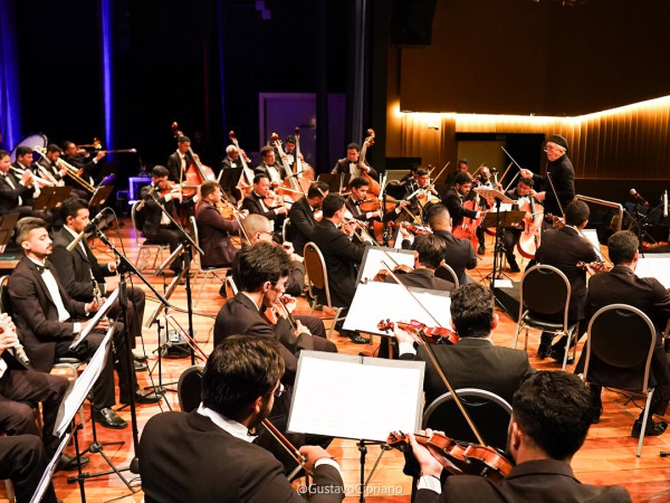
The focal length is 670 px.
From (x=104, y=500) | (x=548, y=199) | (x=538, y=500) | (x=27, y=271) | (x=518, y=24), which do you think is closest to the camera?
(x=538, y=500)

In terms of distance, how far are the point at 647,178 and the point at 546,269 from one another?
11.5 meters

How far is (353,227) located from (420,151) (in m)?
9.32

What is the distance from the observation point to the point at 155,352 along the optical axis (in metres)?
5.34

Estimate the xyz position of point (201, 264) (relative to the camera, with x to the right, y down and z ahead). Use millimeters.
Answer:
(-1270, 122, 6383)

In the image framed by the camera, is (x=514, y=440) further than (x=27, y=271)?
No

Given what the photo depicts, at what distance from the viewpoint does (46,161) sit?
30.8 feet

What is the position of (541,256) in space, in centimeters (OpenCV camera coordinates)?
(159, 4, 512)

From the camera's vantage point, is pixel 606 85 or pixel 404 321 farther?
pixel 606 85

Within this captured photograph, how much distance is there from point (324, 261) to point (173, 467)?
3542 millimetres

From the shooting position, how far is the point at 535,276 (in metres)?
4.62

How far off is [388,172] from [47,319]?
656 centimetres

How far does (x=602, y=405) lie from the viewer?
180 inches

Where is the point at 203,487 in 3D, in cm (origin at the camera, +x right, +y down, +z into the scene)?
(-35, 63, 179)

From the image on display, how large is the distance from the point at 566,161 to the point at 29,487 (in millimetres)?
4938

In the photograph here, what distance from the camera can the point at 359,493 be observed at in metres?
3.41

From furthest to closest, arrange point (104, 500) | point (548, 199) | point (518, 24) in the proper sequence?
point (518, 24) > point (548, 199) > point (104, 500)

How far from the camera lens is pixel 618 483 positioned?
3495 mm

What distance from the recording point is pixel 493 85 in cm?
1449

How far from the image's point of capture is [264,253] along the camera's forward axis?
3171 mm

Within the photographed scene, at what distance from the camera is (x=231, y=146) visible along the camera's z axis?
1005cm

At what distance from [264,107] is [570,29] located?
684cm

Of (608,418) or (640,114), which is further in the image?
(640,114)
